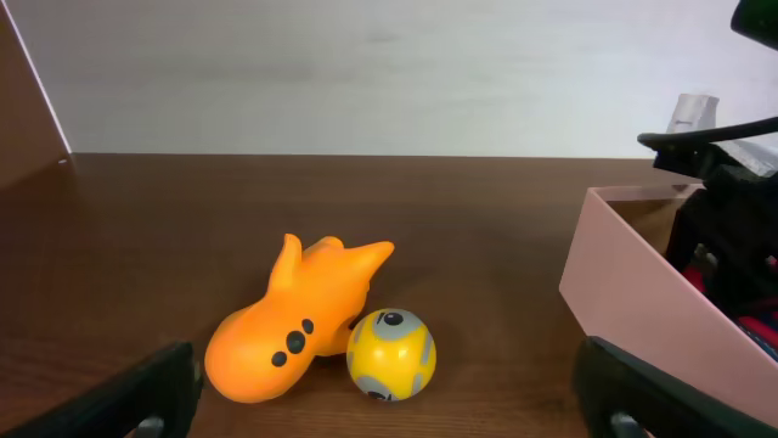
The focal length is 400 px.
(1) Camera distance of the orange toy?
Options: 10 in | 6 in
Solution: 10 in
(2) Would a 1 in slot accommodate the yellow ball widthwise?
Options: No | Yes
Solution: No
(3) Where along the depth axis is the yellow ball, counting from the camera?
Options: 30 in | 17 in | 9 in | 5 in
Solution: 9 in
